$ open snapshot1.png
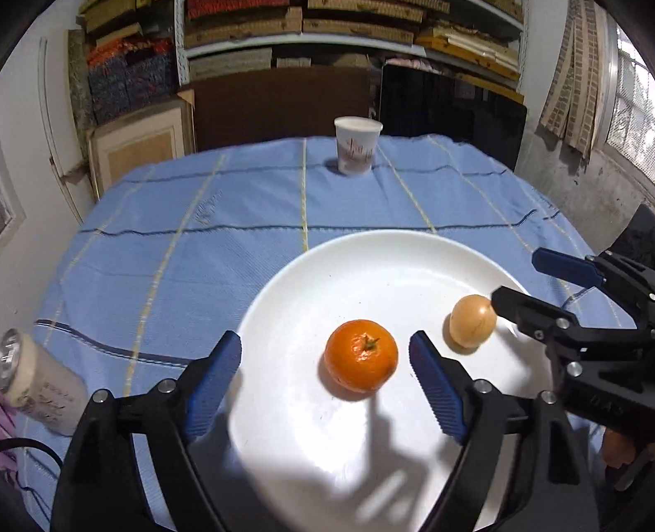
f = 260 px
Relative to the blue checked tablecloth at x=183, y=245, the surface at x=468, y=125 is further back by 80.8 cm.
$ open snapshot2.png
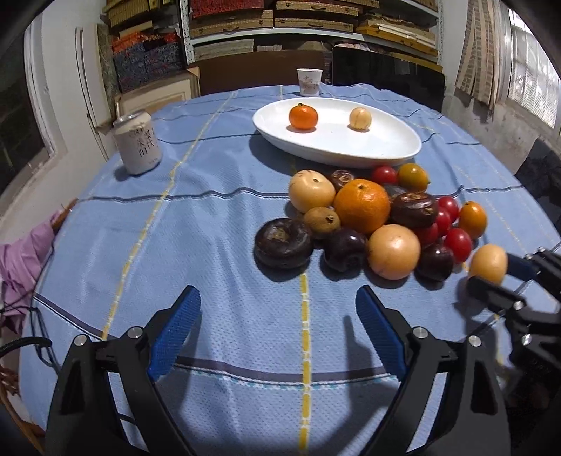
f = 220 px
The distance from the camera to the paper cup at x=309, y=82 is 48.5 cm.
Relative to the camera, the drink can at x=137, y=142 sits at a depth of 23.5 cm.
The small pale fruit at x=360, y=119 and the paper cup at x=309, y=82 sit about 29.7 cm from each other.
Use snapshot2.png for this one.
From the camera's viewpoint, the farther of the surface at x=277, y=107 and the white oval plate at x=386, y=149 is the surface at x=277, y=107.
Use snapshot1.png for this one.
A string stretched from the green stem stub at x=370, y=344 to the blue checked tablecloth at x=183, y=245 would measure 23.3 cm.
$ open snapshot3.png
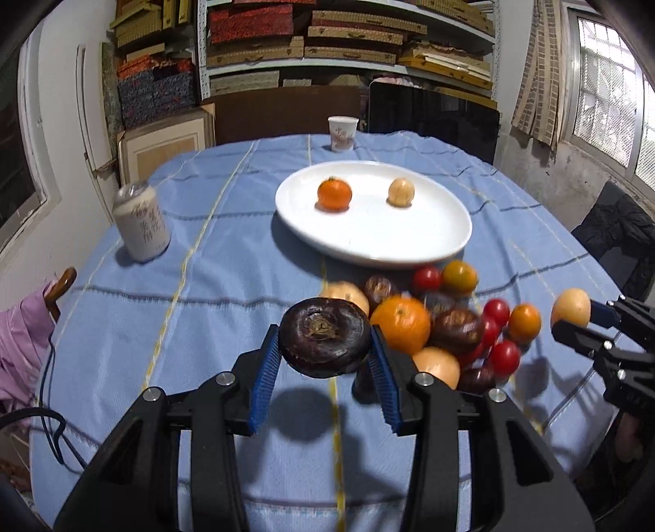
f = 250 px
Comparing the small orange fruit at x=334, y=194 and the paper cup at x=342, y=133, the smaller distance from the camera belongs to the small orange fruit.
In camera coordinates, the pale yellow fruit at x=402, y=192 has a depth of 33.0 cm.
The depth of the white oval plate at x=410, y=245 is 28.1 cm.
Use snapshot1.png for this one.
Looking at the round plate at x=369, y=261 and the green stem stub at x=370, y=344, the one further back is the round plate.
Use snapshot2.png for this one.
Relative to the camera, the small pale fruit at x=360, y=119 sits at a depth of 29.9 cm.
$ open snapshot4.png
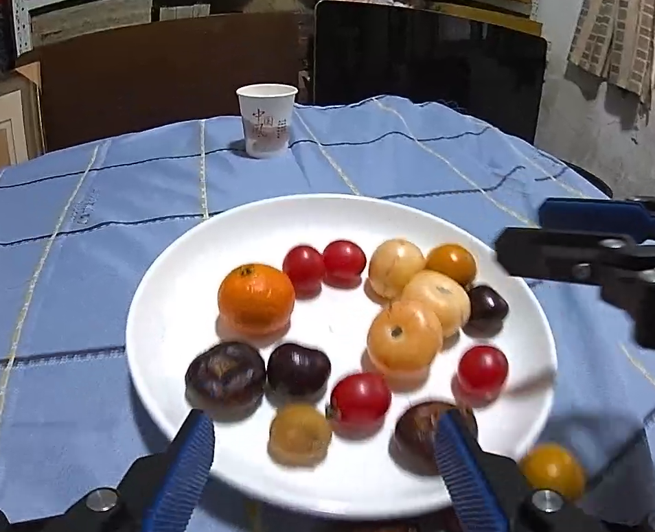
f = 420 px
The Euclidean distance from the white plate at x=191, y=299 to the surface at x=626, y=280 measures 23.9 cm.
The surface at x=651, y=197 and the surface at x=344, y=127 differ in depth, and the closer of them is the surface at x=651, y=197.
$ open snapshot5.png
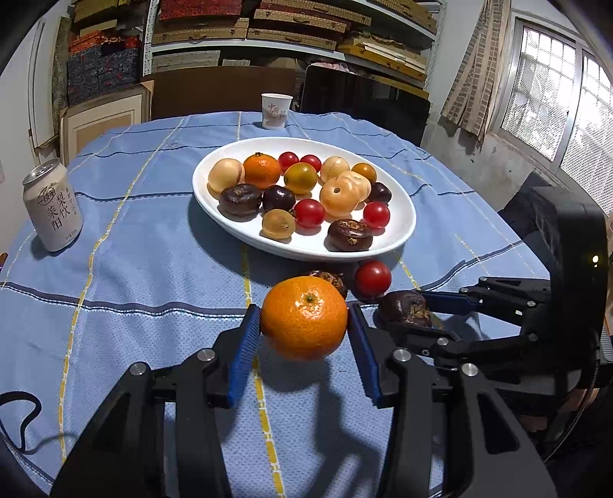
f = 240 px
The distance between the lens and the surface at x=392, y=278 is 21.4 cm.
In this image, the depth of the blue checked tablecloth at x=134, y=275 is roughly 16.0 cm.
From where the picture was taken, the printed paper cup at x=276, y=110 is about 45.4 cm away.
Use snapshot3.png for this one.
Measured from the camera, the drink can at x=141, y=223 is 23.4 cm away.
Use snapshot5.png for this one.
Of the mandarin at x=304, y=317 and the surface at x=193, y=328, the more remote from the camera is the surface at x=193, y=328.
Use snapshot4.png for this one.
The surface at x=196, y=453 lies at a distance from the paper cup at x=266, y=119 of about 43.6 cm.
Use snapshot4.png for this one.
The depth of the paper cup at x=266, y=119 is 47.0 cm.
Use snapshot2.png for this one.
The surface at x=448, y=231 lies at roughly 14.9 cm from the camera.
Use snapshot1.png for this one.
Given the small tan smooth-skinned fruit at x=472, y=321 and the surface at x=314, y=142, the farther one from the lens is the surface at x=314, y=142.
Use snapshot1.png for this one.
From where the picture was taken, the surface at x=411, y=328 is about 19.0 cm away.
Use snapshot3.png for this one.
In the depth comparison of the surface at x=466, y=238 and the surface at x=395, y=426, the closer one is the surface at x=395, y=426.
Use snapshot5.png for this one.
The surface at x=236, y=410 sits 11.2 cm from the camera.
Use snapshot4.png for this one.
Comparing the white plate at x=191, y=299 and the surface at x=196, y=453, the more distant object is the white plate at x=191, y=299.
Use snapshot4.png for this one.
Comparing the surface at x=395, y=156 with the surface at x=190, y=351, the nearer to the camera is the surface at x=190, y=351.
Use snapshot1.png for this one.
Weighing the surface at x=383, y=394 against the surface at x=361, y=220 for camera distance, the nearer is the surface at x=383, y=394.
